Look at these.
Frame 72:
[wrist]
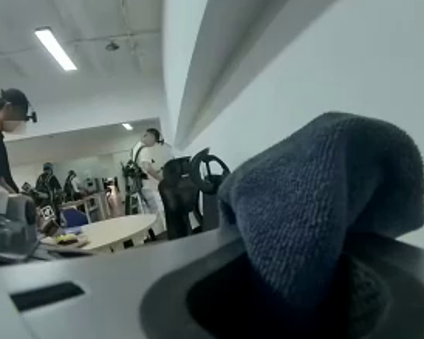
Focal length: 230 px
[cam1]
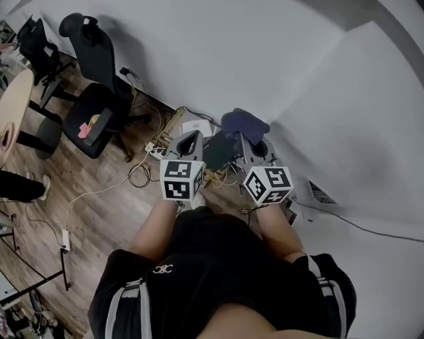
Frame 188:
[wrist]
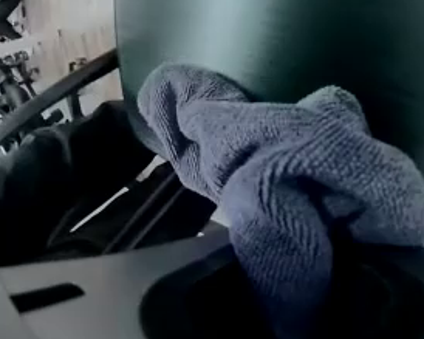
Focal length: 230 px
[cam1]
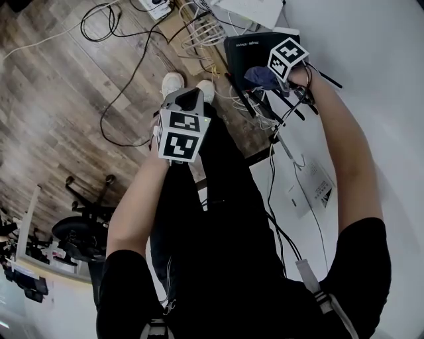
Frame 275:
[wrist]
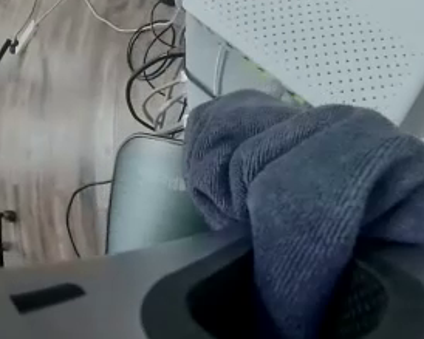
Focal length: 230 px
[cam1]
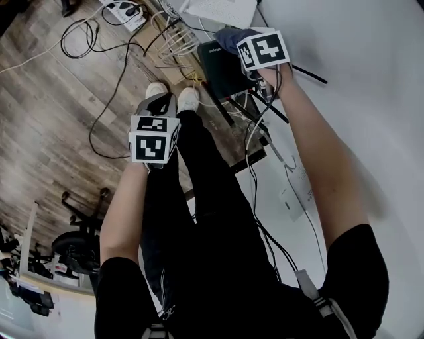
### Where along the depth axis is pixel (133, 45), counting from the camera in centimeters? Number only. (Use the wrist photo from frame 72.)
378.4

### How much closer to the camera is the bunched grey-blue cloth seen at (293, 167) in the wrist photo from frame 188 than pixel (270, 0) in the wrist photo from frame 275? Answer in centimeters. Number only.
5.2

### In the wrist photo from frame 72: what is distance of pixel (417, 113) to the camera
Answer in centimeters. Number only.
22.8

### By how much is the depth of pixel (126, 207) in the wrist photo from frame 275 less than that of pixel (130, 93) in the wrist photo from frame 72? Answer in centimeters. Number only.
454.4

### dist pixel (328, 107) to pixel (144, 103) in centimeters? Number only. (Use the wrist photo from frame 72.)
481.3

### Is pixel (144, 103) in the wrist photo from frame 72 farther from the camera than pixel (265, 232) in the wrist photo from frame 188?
yes

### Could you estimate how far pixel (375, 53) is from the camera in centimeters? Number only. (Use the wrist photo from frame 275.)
9.9

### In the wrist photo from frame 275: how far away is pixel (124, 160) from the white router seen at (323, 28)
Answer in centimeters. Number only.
14.9

